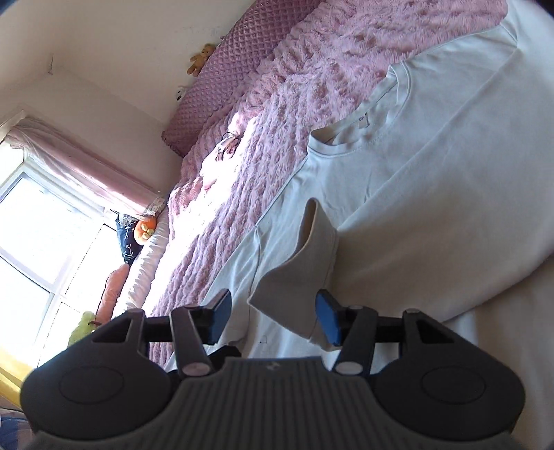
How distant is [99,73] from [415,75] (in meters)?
2.93

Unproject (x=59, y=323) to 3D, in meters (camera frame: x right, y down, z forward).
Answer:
(-1.722, 0.724, 1.460)

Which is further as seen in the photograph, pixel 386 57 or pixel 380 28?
pixel 380 28

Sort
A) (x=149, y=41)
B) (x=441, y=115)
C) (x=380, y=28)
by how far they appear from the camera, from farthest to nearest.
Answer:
(x=149, y=41)
(x=380, y=28)
(x=441, y=115)

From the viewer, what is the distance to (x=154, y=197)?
1.69m

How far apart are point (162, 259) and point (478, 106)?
1481 mm

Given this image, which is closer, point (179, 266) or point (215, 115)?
point (179, 266)

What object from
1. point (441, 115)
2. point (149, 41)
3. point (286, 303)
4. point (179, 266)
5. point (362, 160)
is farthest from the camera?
point (149, 41)

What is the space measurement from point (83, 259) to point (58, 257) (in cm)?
26.6

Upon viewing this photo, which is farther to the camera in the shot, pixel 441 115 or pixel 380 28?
pixel 380 28

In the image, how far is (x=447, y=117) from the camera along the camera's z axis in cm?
19.0

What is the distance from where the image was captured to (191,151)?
182.9 centimetres

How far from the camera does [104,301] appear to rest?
1503 mm

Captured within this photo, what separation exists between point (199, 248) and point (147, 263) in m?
0.87

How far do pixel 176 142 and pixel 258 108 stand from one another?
1.20 m

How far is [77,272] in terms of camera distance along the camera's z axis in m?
1.79

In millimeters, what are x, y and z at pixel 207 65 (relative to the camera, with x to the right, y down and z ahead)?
(-532, -1343, 1715)

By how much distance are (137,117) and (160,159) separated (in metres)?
0.61

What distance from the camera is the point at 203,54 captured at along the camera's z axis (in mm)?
1760

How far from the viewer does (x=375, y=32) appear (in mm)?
488

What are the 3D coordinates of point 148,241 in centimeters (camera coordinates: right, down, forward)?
(-85.5, 5.4, 162.4)

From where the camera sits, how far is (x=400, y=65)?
0.28 m

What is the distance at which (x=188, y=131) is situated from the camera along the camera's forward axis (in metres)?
2.11
